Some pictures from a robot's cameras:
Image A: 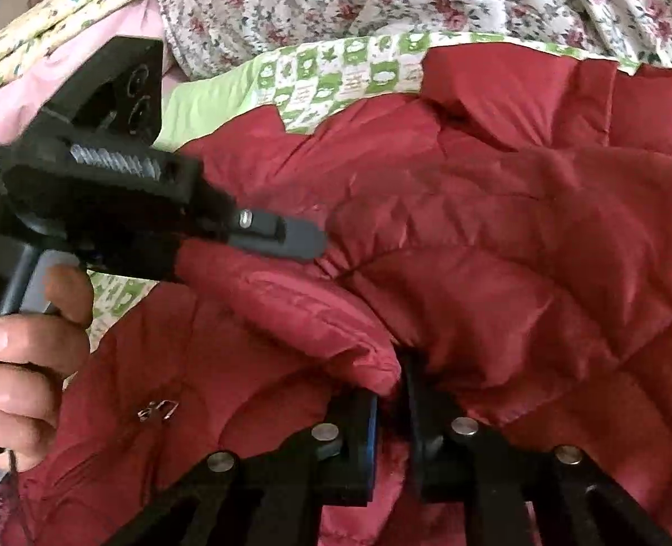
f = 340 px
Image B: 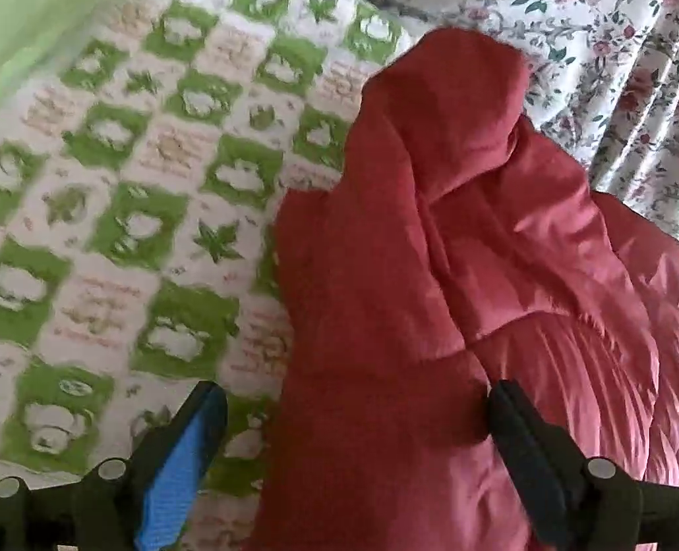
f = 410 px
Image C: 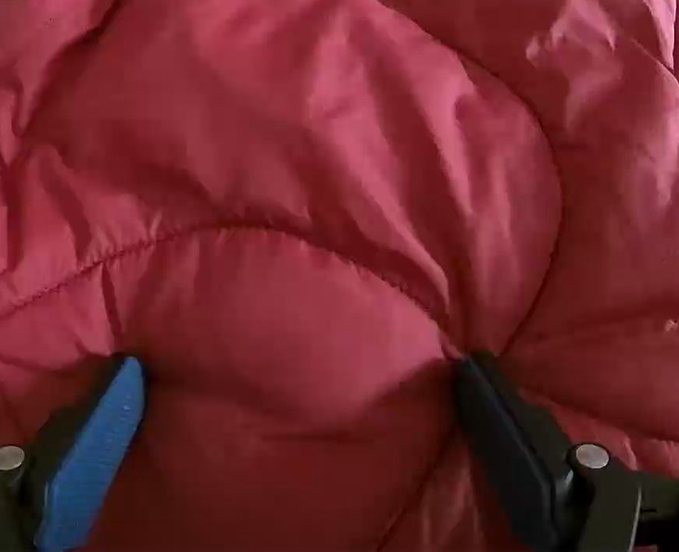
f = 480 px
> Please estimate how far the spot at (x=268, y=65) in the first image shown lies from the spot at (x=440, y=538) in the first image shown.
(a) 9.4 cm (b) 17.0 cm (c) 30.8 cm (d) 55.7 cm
(d)
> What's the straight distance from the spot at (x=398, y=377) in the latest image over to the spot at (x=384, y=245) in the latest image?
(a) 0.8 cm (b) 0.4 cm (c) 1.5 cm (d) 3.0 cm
(d)
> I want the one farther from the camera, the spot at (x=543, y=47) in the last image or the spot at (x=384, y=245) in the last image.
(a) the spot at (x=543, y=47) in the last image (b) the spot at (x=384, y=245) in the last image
(a)
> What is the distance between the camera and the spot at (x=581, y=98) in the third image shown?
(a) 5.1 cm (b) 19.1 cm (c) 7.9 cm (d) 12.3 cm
(d)
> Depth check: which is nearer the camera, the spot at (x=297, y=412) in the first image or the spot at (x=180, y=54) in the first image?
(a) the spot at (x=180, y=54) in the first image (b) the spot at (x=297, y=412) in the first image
(b)
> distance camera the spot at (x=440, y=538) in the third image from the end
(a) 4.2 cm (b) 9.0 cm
(b)
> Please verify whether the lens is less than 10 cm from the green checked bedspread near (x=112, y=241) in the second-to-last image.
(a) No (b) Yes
(a)
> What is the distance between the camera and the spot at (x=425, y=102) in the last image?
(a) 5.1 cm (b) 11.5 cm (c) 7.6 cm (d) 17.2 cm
(b)
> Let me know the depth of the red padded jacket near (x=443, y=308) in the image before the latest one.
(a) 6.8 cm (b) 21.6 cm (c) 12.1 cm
(c)
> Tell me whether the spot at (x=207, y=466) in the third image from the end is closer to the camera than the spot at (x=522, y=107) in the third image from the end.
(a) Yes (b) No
(a)
